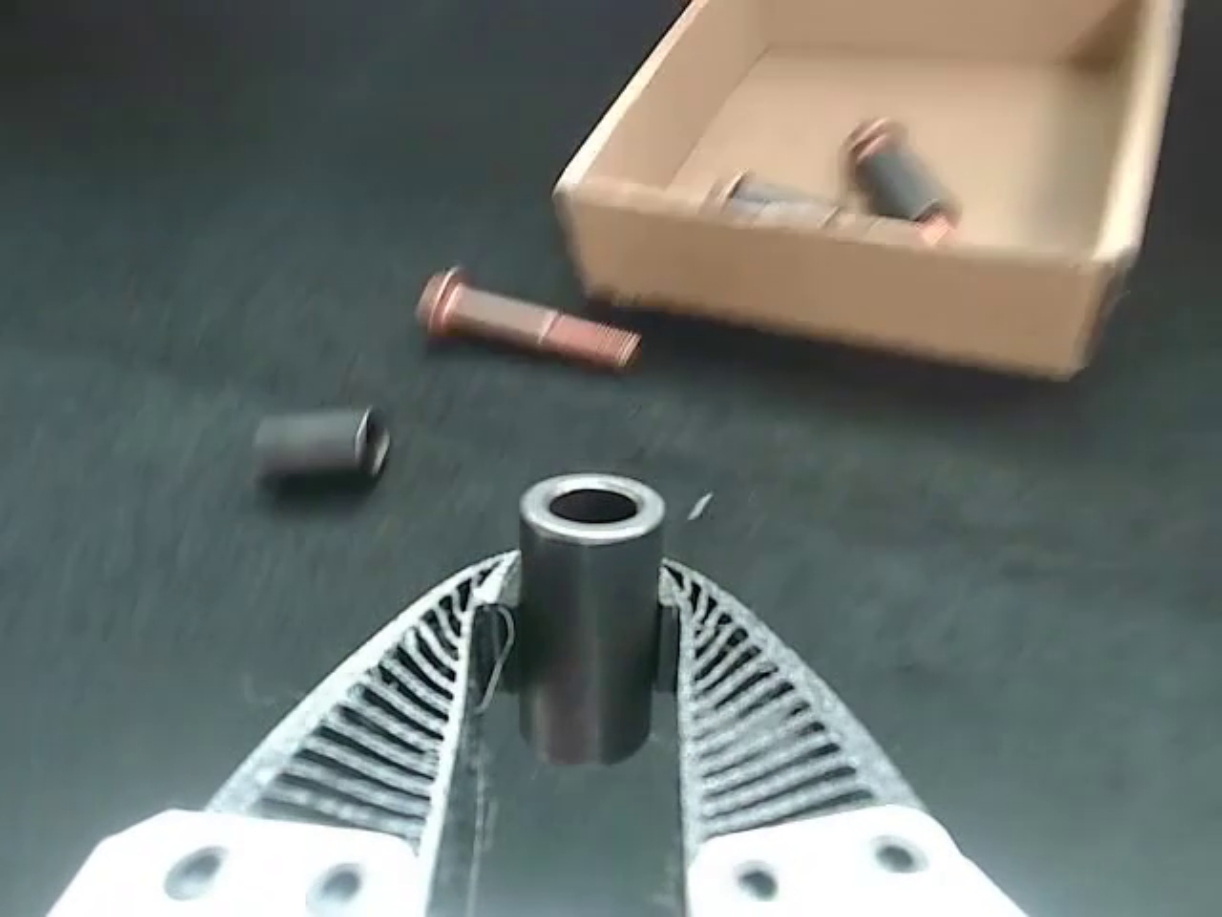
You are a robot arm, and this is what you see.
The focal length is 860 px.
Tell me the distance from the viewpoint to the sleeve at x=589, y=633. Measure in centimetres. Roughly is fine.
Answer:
12 centimetres.
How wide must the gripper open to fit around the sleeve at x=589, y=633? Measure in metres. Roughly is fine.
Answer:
0.02 metres.
